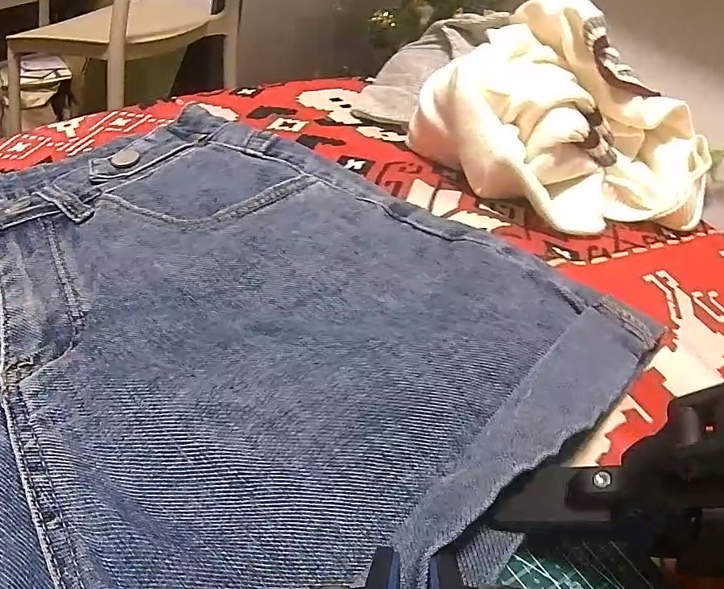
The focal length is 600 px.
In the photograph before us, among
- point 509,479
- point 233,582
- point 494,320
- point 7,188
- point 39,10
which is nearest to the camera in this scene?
point 233,582

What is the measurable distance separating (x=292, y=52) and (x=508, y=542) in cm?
165.8

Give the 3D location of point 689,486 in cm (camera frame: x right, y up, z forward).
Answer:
(9.1, -5.0, 14.2)

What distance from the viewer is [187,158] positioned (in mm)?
349

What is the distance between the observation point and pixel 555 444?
206 millimetres

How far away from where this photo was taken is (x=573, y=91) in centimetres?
36.0

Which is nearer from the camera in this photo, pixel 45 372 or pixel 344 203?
pixel 45 372

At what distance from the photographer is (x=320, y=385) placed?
213 millimetres

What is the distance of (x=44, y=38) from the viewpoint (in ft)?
3.052

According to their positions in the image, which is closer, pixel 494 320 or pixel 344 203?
pixel 494 320

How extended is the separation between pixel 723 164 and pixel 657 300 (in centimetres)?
93.9

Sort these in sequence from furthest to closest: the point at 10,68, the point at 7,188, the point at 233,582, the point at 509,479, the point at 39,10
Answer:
1. the point at 39,10
2. the point at 10,68
3. the point at 7,188
4. the point at 509,479
5. the point at 233,582

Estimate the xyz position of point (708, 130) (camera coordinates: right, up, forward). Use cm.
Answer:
(70.7, 38.6, 109.1)

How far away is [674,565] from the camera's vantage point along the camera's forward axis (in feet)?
0.589

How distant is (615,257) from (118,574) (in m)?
0.331

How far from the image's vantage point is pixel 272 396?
0.204m

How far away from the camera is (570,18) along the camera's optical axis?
406 mm

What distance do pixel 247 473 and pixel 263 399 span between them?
0.103ft

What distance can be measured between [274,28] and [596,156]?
1390 millimetres

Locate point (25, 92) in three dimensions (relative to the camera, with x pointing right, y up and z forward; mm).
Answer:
(-896, 587, 1372)

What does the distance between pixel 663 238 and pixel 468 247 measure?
188 millimetres

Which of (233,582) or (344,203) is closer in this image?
(233,582)

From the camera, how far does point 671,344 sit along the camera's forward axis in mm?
294
